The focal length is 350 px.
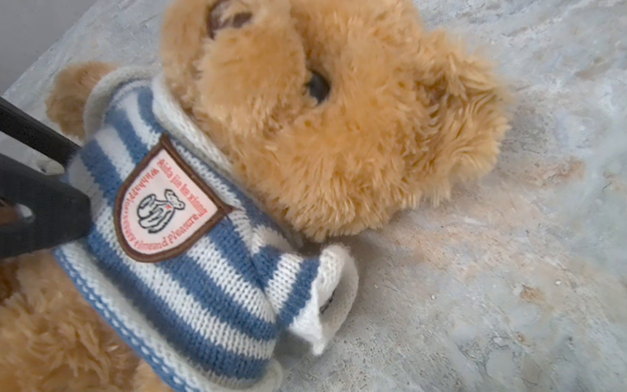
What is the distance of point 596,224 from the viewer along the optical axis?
0.143m

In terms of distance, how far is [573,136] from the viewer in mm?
169

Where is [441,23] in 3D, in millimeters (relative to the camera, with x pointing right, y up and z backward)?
(88, 107, -247)

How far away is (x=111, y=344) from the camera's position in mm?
131

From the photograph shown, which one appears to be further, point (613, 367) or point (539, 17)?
point (539, 17)

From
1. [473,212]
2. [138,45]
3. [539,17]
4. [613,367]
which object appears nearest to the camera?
[613,367]

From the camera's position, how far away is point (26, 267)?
0.141 metres

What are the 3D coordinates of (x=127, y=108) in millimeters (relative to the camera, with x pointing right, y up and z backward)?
(-74, 32, -160)

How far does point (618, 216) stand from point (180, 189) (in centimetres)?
18.1

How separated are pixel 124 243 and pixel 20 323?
0.042 meters

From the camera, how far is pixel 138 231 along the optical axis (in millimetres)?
130

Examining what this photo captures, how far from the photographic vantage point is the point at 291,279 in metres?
0.123

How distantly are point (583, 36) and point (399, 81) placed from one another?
148 mm

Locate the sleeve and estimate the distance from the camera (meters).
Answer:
[321, 289], 0.122 meters

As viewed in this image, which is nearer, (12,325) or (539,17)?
(12,325)

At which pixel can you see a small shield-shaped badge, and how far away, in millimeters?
(165, 204), 131 millimeters

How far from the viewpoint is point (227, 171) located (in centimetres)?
13.5

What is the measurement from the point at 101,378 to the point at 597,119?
0.241 meters

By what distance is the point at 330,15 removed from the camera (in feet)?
0.446
